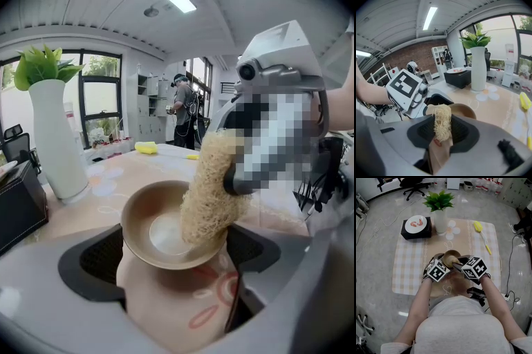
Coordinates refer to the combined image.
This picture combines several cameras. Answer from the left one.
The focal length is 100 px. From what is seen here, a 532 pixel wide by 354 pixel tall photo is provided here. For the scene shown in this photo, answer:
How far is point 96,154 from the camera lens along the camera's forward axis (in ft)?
5.828

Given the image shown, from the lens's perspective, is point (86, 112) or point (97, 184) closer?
point (97, 184)

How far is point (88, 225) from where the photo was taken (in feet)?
0.388

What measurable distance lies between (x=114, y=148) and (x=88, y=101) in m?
1.231

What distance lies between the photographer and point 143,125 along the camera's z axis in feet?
6.828

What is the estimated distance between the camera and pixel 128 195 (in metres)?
0.186

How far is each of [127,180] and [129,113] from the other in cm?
244.1

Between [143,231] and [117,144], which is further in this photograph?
[117,144]

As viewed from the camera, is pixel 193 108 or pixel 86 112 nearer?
pixel 193 108

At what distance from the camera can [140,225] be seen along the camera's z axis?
0.118 meters

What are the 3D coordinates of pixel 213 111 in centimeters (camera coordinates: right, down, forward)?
(257.3, -458.4, 635.1)

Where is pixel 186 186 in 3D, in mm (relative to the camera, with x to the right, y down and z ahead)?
(13, 13, 146)

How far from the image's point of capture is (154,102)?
219.2 cm

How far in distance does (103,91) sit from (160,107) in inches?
55.07

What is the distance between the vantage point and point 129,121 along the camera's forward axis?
208.5 centimetres

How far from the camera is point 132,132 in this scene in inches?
84.52

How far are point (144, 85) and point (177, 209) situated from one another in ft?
8.783

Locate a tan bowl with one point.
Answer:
(153,233)
